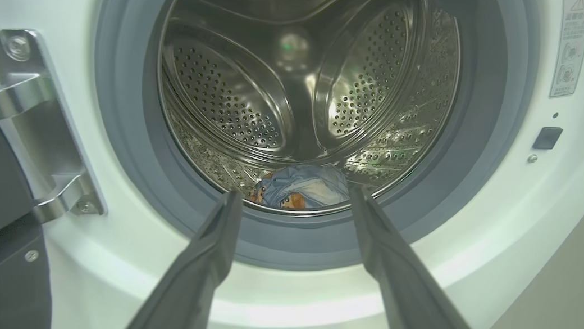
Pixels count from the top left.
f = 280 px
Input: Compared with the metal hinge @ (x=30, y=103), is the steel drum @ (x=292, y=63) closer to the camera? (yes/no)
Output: no
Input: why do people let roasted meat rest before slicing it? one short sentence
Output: resting helps the meat hold on to its juices when it's cut.
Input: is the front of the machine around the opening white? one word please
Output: yes
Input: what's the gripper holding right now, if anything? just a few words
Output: nothing, it's empty
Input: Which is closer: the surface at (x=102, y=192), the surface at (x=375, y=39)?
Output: the surface at (x=102, y=192)
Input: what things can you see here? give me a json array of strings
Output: ["washing machine", "metal drum", "blue and orange fabric", "rubber door seal", "door hinge", "gripper fingers"]
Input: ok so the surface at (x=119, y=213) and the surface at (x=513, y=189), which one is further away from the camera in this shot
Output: the surface at (x=513, y=189)
